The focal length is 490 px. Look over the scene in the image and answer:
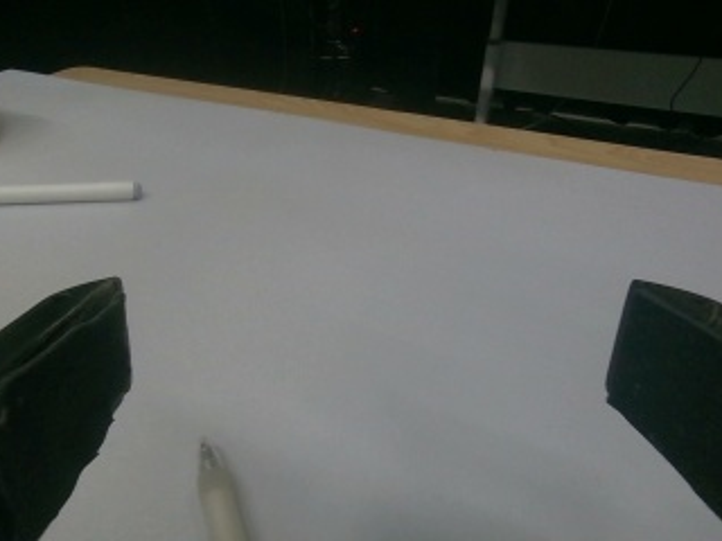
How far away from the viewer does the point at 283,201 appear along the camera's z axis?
0.327m

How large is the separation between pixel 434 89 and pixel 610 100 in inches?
21.55

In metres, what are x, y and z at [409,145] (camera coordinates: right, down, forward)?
(0.038, -0.101, 0.400)

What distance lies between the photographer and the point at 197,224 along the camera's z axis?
30.4 centimetres

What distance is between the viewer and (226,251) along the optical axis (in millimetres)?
282

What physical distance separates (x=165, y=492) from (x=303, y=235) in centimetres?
16.7

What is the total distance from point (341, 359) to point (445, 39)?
1689 millimetres

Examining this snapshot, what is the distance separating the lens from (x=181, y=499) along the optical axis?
16.7 cm

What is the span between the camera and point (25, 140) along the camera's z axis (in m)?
0.405

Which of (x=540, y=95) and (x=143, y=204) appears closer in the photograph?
(x=143, y=204)

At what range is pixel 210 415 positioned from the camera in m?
0.194

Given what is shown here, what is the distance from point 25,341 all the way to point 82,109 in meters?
0.500

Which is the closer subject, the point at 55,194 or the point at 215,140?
the point at 55,194

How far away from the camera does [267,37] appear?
1467 millimetres

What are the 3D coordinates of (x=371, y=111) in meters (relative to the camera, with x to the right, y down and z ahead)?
(0.009, -0.166, 0.514)

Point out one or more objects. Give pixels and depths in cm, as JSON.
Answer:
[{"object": "pen", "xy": [219, 499], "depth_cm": 15.8}]

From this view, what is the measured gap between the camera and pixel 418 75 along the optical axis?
1.779 meters

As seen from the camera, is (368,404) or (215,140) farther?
(215,140)
